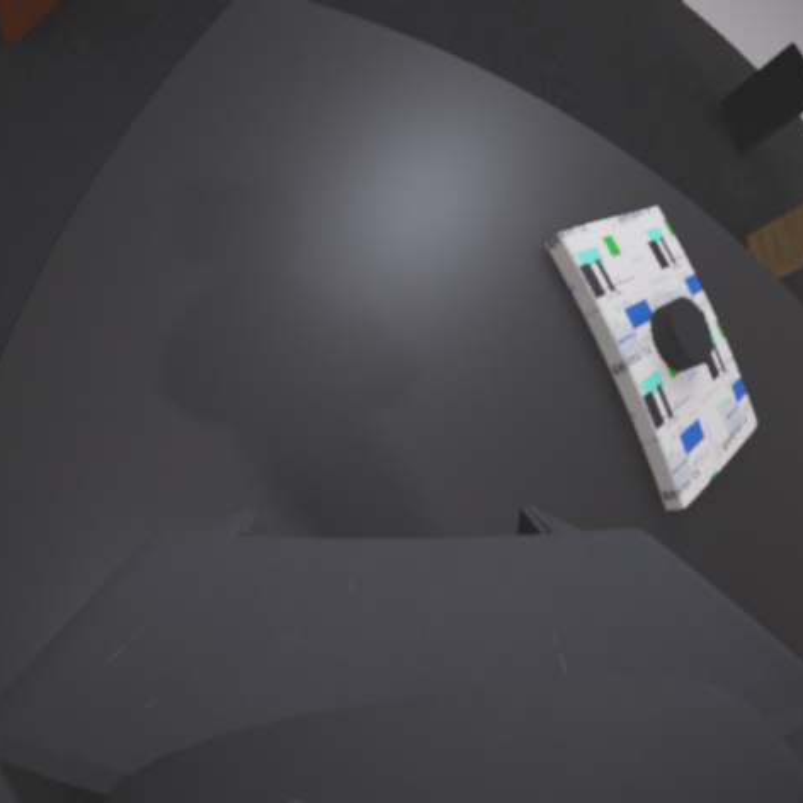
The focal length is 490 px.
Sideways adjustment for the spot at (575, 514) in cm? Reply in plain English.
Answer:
Taken left-right from the claw, the spot at (575, 514) is located 13.4 cm to the right.
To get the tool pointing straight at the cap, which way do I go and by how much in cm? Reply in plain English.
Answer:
For a straight-on approach to the cap, shift the end effector 23.1 cm to the right and 6.1 cm up.
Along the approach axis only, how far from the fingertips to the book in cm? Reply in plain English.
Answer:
Along the gripper's pointing direction, the book lies ahead of the fingertips by 18.2 cm.
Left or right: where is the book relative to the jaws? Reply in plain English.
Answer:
Horizontally, the book is offset from the gripper to the right.
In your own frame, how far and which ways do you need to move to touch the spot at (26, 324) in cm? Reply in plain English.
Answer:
In the end effector's own frame, reaching the spot at (26, 324) takes a move of 19.7 cm to the left, 6.6 cm up and 9.9 cm forward.
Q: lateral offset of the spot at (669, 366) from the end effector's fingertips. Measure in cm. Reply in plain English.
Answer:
For the fingers to line up with the spot at (669, 366), the hand should shift 23.2 cm to the right.
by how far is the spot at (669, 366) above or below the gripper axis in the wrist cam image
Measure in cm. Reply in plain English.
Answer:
Measured in the wrist cam image, the spot at (669, 366)'s vertical distance from the end effector's aim line is 3.5 cm up.
